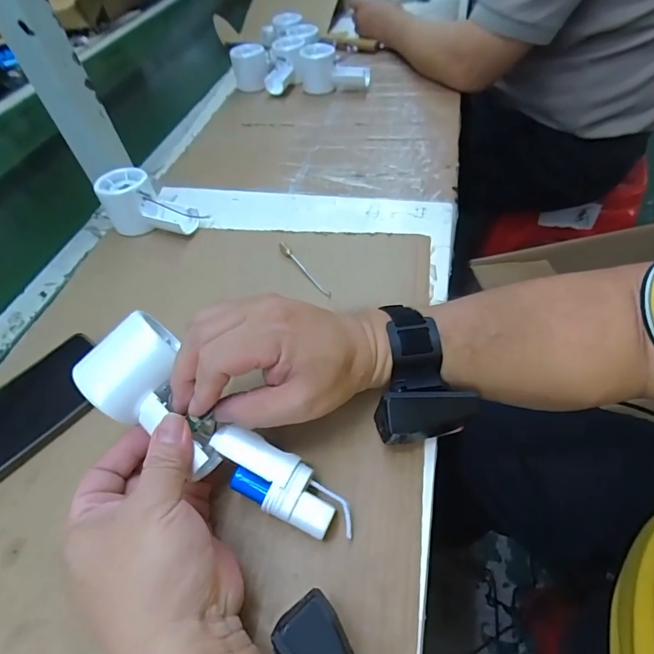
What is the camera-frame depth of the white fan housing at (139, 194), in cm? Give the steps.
Edge pixels: (114, 169), (190, 235)
Actual size across the line of sight ≈ 11.5 cm
Size in the image = √((190 - 114)² + (235 - 169)²) = 101 px
Focal length ≈ 410 px
Distance from the camera = focal length × actual size / size in the image = 410 × 11.5 / 101 = 46.7 cm
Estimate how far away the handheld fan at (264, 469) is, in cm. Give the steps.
Edge pixels: (124, 319), (351, 538)
Actual size across the line of sight ≈ 20.9 cm
Size in the image = √((351 - 124)² + (538 - 319)²) = 315 px
Distance from the camera = focal length × actual size / size in the image = 410 × 20.9 / 315 = 27.2 cm
